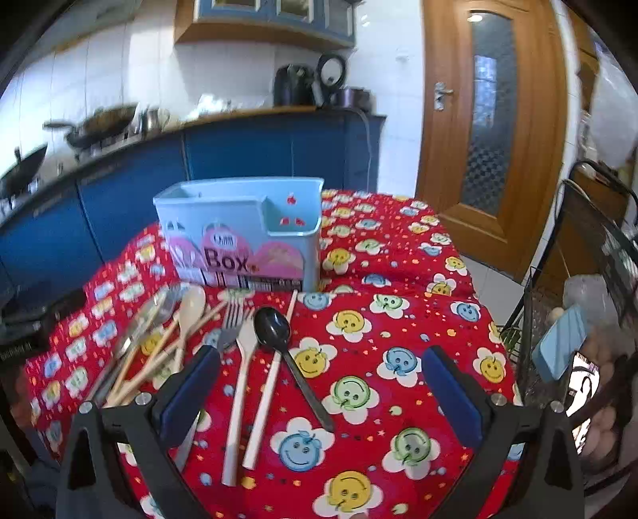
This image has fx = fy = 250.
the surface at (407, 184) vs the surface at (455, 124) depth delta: 0.44 meters.
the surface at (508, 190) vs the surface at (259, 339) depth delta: 0.81 meters.
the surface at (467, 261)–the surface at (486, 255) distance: 0.14 meters.
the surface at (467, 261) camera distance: 1.35 meters.
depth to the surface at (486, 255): 1.27 meters.
